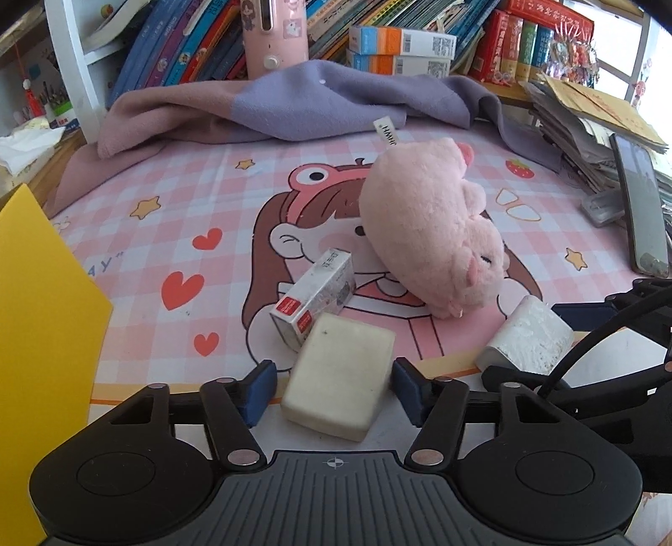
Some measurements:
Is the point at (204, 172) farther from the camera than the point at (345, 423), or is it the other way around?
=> The point at (204, 172).
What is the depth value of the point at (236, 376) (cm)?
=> ~16.3cm.
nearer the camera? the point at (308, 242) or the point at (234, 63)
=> The point at (308, 242).
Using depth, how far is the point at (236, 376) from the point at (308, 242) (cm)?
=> ~10.8cm.
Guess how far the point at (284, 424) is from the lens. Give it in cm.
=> ~14.8cm.
